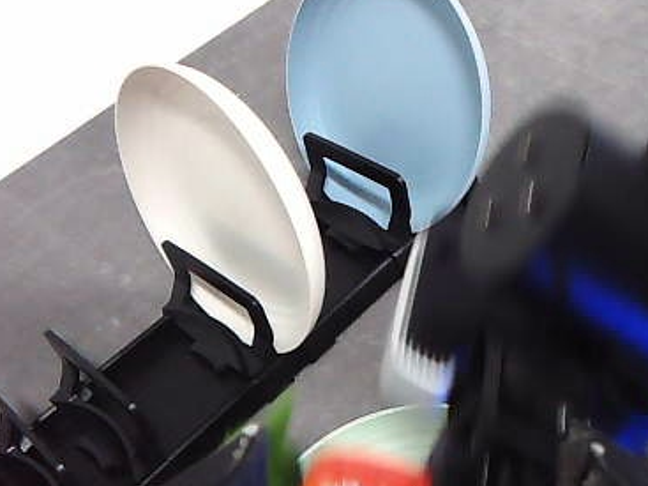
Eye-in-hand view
Where in the image do you see a white plate, and how far from the camera (in centimeters)?

x=219, y=202, 57 centimeters

